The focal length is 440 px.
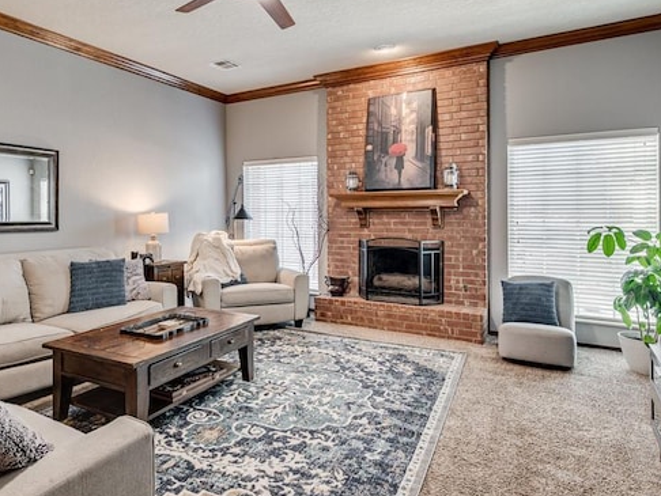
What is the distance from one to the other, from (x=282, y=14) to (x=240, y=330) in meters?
2.19

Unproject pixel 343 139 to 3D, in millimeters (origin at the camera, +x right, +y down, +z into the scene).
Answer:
(144, -1315, 5293)

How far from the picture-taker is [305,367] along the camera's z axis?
12.0 ft

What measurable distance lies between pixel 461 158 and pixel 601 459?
3050 mm

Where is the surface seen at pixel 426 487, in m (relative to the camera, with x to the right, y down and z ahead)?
(0.43, 1.10, 2.17)

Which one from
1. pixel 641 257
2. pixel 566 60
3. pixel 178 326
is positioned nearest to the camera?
pixel 178 326

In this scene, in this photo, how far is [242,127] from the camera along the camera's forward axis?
602 centimetres

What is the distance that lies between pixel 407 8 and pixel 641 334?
10.3 ft

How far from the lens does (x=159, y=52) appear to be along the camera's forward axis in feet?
14.2

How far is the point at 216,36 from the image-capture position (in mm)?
3959

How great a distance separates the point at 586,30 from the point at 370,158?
2.32 meters

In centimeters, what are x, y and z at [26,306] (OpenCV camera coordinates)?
(-235, 45, 329)

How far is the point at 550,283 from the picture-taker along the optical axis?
4.00 meters

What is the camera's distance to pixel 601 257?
434cm

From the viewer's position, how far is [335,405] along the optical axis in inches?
118

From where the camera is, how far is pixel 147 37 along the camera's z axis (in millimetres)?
3927

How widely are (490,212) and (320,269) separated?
6.89 feet

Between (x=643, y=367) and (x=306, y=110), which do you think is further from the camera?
(x=306, y=110)

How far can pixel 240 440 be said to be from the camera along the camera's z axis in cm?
251

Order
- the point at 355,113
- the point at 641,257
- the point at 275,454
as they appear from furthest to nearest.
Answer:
the point at 355,113, the point at 641,257, the point at 275,454

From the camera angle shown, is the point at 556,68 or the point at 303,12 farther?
the point at 556,68

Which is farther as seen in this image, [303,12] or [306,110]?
[306,110]

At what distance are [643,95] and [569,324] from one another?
2124mm
